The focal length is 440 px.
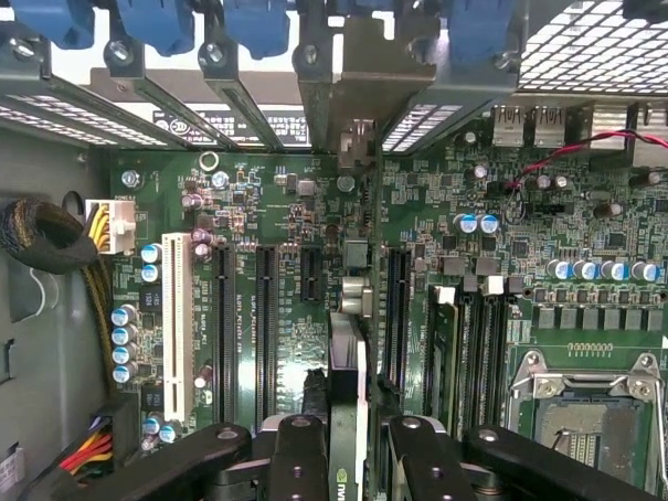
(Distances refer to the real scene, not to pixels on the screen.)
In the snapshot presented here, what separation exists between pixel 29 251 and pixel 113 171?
7.0 centimetres

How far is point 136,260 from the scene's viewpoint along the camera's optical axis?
0.664ft

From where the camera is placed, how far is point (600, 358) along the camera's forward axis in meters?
0.211

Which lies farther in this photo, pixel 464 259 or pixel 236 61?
pixel 464 259

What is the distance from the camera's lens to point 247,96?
0.109 meters

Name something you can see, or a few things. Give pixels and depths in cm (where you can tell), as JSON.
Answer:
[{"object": "thin green gpu card", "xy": [348, 425]}, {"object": "green motherboard", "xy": [295, 269], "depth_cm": 20.5}]

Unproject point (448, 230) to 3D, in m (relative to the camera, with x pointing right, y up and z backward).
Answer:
(0.054, 0.010, -0.205)

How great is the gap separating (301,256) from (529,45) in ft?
0.404

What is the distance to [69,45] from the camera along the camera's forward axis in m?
0.087

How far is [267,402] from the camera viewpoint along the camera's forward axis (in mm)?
209

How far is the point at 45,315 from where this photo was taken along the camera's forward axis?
168 mm

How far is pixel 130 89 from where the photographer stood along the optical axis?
4.03 inches

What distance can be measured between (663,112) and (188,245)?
0.204 metres

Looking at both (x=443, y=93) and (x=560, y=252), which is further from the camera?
(x=560, y=252)

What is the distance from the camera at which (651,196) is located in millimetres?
205

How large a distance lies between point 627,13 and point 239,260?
166mm

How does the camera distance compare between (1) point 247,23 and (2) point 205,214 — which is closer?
(1) point 247,23

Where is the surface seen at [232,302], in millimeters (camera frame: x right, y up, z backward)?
(-48, -25, -205)
